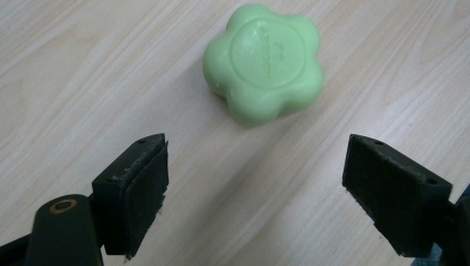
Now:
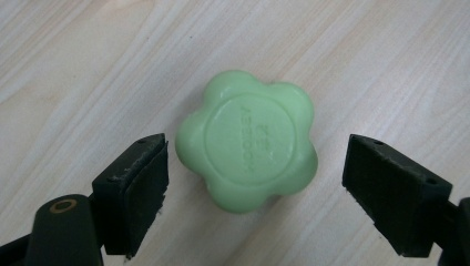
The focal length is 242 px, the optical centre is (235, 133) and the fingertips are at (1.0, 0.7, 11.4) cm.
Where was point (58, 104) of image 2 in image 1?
[96, 45]
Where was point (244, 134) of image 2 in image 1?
[263, 49]
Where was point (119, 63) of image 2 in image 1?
[152, 12]
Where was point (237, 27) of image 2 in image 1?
out of view
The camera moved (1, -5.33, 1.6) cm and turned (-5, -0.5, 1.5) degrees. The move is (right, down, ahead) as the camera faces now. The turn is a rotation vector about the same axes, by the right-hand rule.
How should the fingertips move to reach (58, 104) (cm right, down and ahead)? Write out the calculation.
Same point in image 1: (96, 45)
Lens distortion: small
Corrected for the turn = (96, 45) rotated by (5, 0.5, -1.5) degrees = (91, 25)
Shift in y = 25 − 104 = -79 px
Pixels from centre = 25 − 133 = -108 px
Depth = (focal length × move down − pixels from centre × move ahead) ÷ shift = (242 × (-5.33) − (-108) × 1.6) ÷ (-79) = (-1289.86 − (-172.8)) ÷ (-79) = -1117.06 ÷ (-79) = 14.1 cm
Right of the camera = (x − centre x) × depth ÷ focal length = (58 − 235) × 14.1 ÷ 242 = -10.3 cm
Down from the camera = (y − centre y) × depth ÷ focal length = (104 − 133) × 14.1 ÷ 242 = -1.7 cm
From the fingertips = (right, down, depth) − fingertips = (-10.3, -1.7, 14.1) − (1.0, 0.7, 11.4) = (-11.3, -2.4, 2.7) cm
Between the fingers? no
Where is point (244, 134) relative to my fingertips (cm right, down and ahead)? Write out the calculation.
Same point in image 1: (263, 49)
Lens distortion: small
Corrected for the turn = (263, 49) rotated by (5, 0.5, -1.5) degrees = (264, 24)
Shift in y = 24 − 134 = -110 px
Pixels from centre = 24 − 133 = -109 px
Depth = (focal length × move down − pixels from centre × move ahead) ÷ shift = (242 × (-5.33) − (-109) × 1.6) ÷ (-110) = (-1289.86 − (-174.4)) ÷ (-110) = -1115.46 ÷ (-110) = 10.1 cm
Right of the camera = (x − centre x) × depth ÷ focal length = (244 − 235) × 10.1 ÷ 242 = 0.4 cm
Down from the camera = (y − centre y) × depth ÷ focal length = (134 − 133) × 10.1 ÷ 242 = 0.0 cm
From the fingertips = (right, down, depth) − fingertips = (0.4, 0.0, 10.1) − (1.0, 0.7, 11.4) = (-0.6, -0.7, -1.3) cm
Between the fingers? maybe
